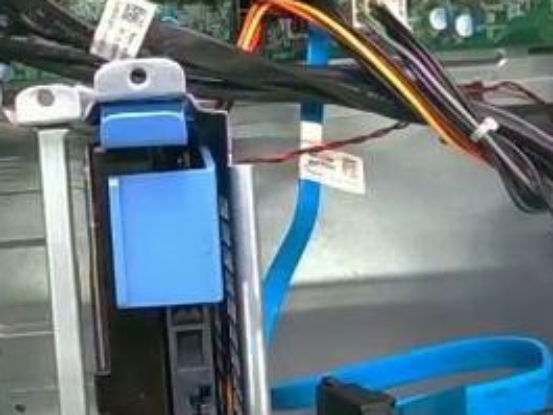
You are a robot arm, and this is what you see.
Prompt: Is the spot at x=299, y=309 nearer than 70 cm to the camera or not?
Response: Yes

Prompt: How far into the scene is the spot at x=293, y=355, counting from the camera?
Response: 33.3 cm

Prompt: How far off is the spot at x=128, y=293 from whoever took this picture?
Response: 16.0 cm

